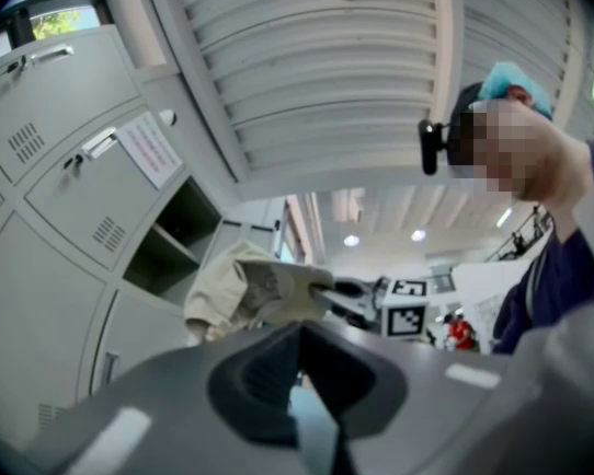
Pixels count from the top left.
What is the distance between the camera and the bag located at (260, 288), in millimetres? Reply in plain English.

The depth of the bag located at (260, 288) is 300 mm.

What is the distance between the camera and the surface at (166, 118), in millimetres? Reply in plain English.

The depth of the surface at (166, 118) is 422 mm.

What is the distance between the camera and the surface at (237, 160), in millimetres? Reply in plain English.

The depth of the surface at (237, 160) is 1480 mm.

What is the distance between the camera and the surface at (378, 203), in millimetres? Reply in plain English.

The depth of the surface at (378, 203) is 4567 mm.

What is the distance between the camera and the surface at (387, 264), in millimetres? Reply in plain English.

The depth of the surface at (387, 264) is 5665 mm.

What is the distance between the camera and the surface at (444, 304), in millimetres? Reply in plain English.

The depth of the surface at (444, 304) is 4720 mm.

